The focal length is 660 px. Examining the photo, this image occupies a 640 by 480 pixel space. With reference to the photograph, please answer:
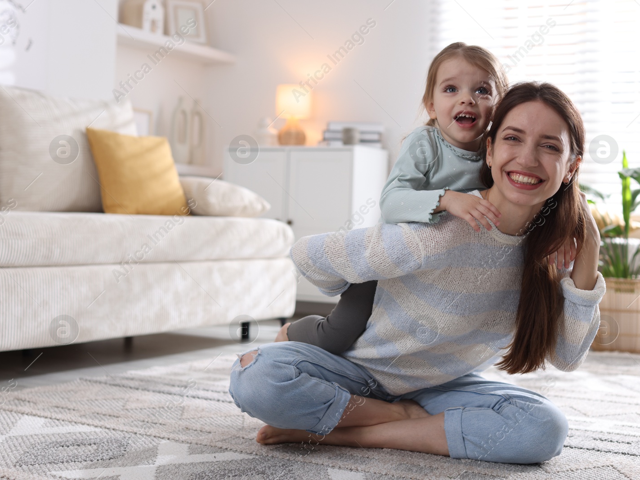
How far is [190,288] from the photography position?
2299mm

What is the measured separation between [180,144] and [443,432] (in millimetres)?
3171

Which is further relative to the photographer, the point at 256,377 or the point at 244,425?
the point at 244,425

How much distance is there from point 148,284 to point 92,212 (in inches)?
21.7

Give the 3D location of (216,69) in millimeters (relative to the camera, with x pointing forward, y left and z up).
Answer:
(4312, 669, 1103)

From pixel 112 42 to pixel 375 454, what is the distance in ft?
9.44

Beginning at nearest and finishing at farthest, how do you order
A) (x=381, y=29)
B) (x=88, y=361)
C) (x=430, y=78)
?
1. (x=430, y=78)
2. (x=88, y=361)
3. (x=381, y=29)

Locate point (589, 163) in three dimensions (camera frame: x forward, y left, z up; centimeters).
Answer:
(334, -137, 39)

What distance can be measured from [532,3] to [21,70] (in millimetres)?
2515

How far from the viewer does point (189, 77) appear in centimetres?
424

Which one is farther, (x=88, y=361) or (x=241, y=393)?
(x=88, y=361)

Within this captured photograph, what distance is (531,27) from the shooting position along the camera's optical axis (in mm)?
3413

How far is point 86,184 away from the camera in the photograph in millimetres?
2476

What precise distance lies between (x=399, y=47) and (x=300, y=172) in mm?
962

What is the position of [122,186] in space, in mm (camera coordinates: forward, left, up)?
(2465, 729, 199)

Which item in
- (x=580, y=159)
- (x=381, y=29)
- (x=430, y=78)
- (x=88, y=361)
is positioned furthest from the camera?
(x=381, y=29)

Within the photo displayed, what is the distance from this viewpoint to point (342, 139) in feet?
12.0

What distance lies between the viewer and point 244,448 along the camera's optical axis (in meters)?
1.24

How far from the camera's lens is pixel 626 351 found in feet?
9.14

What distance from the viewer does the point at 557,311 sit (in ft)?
3.80

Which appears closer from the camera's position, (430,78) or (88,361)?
(430,78)

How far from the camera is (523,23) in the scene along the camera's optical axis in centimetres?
343

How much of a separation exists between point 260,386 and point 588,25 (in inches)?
115
